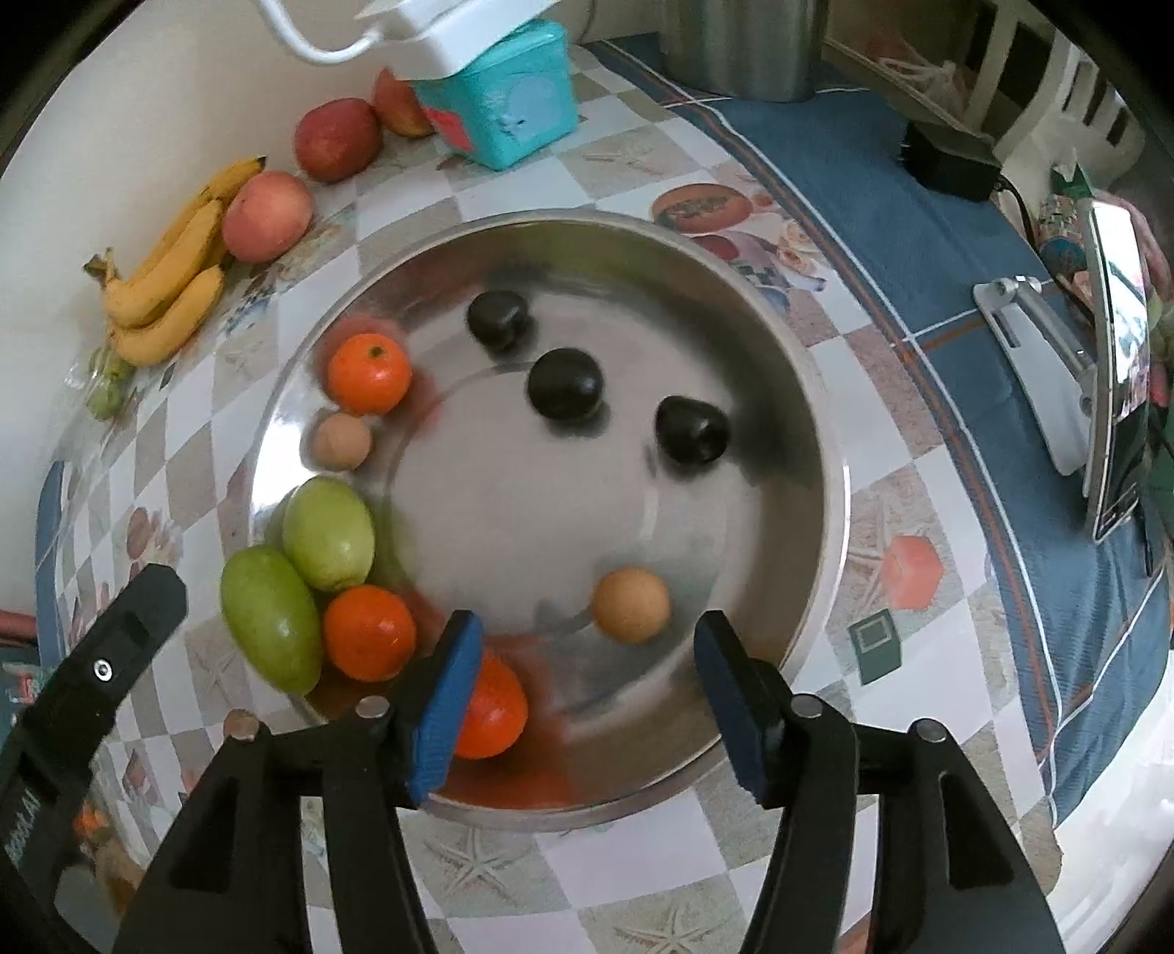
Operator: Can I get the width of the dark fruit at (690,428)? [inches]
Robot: Something like 1 in.
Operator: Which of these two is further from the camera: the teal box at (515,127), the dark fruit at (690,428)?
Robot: The teal box sits farther back.
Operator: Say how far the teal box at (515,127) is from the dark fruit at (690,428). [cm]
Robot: About 20 cm apart.
